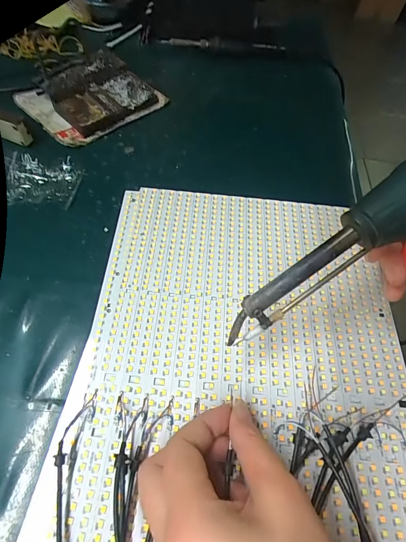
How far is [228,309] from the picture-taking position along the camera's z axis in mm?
262

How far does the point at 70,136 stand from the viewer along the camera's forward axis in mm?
356

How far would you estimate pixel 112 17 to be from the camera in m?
0.453

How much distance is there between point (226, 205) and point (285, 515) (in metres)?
0.251

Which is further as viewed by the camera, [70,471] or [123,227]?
[123,227]

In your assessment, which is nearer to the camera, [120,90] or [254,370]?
[254,370]

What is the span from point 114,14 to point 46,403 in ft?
1.674

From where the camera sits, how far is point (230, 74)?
1.488 feet

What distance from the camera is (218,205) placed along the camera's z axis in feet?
1.047

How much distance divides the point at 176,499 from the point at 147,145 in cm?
33.6

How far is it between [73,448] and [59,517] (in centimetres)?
3.6

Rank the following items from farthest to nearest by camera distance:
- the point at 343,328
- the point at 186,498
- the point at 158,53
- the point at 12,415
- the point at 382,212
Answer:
the point at 158,53 > the point at 343,328 > the point at 12,415 > the point at 382,212 > the point at 186,498

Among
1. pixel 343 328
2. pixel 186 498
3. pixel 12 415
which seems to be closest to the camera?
pixel 186 498

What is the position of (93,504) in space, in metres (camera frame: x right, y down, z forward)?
(-0.066, 0.142, 0.190)

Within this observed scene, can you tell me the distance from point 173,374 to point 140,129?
286 millimetres

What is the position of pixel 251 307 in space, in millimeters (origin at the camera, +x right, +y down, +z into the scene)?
(31, 23, 201)

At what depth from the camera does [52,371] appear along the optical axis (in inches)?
9.17

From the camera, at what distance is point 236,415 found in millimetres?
197

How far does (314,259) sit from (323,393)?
10.5cm

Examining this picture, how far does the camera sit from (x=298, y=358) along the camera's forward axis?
245 millimetres

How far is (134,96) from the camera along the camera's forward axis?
376mm

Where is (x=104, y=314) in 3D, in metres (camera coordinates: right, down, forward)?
(-0.079, 0.035, 0.254)

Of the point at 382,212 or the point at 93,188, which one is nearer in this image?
the point at 382,212
